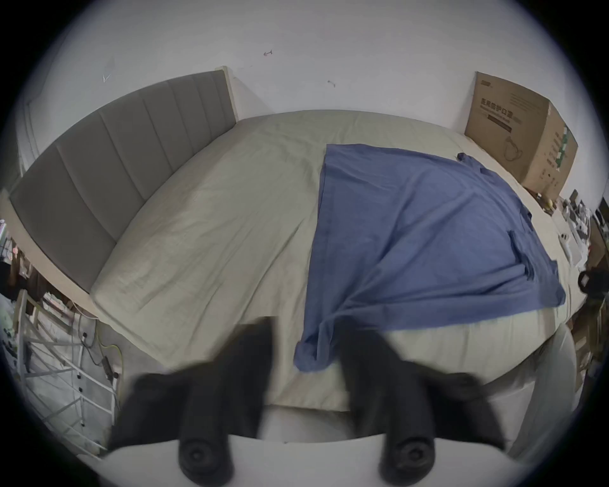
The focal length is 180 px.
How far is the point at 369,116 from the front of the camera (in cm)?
71.8

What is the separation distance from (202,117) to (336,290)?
2.846 feet

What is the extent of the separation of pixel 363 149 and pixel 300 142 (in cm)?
19.4

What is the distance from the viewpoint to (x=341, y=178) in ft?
1.136

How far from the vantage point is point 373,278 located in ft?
0.654

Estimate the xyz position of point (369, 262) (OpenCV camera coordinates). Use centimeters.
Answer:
(8.2, 2.4, 22.0)

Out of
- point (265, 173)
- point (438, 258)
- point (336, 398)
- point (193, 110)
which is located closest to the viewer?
point (336, 398)

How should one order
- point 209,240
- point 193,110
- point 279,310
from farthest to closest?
point 193,110 → point 209,240 → point 279,310

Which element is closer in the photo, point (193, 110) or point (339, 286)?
point (339, 286)

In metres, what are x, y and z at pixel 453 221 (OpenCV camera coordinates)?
(0.273, -0.042, 0.258)

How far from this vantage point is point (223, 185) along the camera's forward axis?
380 mm

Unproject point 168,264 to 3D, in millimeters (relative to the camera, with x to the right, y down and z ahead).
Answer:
(-231, 34, 249)

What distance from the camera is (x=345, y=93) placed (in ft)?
2.492

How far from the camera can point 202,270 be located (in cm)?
23.6

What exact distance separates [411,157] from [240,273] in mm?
511

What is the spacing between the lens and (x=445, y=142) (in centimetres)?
53.0

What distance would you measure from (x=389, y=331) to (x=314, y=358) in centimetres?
8.2

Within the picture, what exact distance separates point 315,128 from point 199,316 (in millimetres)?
677

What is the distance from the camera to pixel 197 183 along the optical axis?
0.410 meters

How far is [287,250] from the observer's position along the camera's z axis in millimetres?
247

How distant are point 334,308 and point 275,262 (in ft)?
0.322

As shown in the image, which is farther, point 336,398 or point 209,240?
point 209,240
